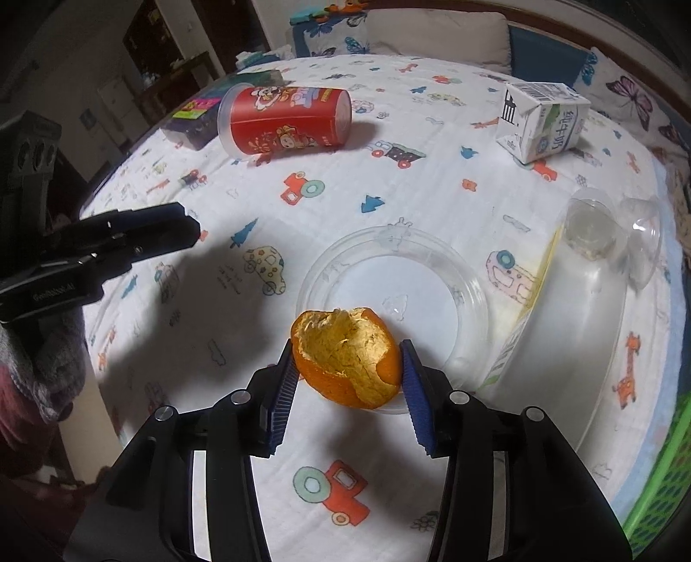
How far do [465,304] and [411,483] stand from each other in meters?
0.101

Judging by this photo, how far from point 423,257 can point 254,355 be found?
4.73 inches

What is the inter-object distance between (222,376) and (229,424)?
0.323 feet

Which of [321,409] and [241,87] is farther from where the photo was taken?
[241,87]

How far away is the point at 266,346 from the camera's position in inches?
6.03

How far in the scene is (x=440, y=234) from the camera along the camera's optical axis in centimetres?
16.5

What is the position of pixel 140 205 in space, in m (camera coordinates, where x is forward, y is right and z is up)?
(0.296, -0.307, 0.108)

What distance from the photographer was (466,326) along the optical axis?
13.4 cm

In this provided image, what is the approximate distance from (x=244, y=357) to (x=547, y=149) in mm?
298

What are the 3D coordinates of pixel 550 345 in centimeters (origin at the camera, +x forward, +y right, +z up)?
(11.5, 11.5, -3.8)

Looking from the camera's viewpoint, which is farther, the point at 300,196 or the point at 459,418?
the point at 300,196

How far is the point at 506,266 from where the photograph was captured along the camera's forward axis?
144 millimetres

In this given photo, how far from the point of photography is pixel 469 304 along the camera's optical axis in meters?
0.139

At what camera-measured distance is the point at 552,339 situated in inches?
4.58

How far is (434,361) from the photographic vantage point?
0.424 ft

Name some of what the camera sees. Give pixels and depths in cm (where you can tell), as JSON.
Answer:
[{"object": "orange peel", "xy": [346, 357], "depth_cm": 10.9}, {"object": "bed", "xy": [302, 225], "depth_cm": 19.4}, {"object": "clear bottle", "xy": [579, 303]}, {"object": "clear lid", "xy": [471, 298]}, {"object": "milk carton", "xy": [542, 121], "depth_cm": 14.0}]

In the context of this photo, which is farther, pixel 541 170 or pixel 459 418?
pixel 541 170

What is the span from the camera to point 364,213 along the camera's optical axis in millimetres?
186
